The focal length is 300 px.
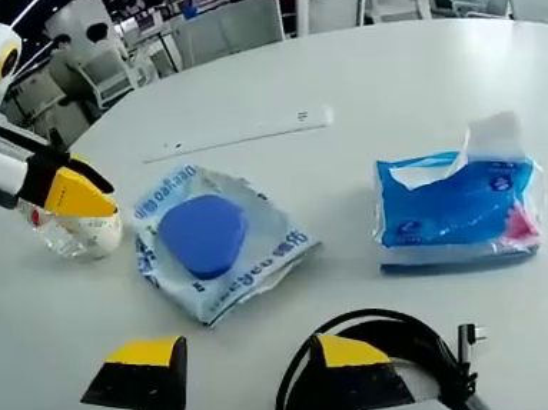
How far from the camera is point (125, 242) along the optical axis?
1.074 ft

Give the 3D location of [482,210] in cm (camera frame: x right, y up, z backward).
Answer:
(15.5, -0.5, -18.5)

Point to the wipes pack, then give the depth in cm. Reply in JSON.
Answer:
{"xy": [457, 210], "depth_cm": 19.3}

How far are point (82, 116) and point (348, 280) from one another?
13.800 feet

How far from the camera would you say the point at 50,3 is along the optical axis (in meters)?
3.247

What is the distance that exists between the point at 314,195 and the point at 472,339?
0.657 feet

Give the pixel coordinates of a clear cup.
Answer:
(82, 233)

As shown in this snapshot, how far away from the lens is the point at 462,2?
1.692 meters

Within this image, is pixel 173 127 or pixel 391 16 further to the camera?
pixel 391 16

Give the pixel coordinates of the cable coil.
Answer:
(401, 335)

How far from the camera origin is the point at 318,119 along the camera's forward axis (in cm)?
40.9

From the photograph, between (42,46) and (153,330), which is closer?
(153,330)

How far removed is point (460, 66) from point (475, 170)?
381 mm

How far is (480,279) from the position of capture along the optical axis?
0.590ft

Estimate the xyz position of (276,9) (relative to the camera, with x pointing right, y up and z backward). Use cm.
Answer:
(2.7, 67.8, -89.3)

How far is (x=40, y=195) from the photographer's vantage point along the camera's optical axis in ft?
0.493

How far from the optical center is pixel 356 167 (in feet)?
1.020

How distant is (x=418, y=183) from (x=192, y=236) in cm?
20.1

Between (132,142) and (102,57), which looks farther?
(102,57)

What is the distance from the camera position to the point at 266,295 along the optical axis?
0.228 m
